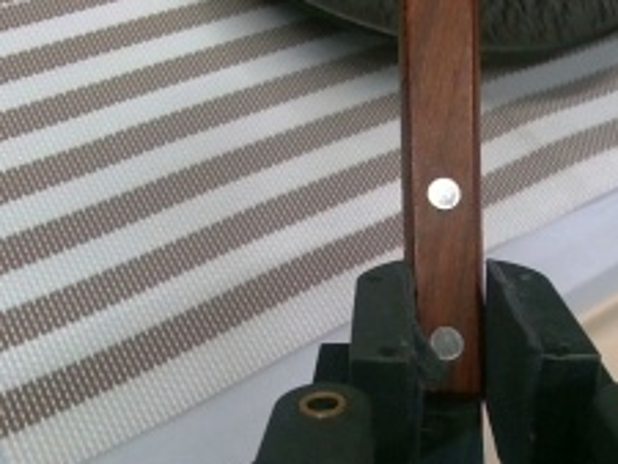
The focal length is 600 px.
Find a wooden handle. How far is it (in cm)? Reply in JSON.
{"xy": [438, 168], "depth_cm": 10.5}
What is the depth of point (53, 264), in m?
0.17
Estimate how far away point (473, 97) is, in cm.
10.6
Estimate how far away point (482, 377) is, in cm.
10.2
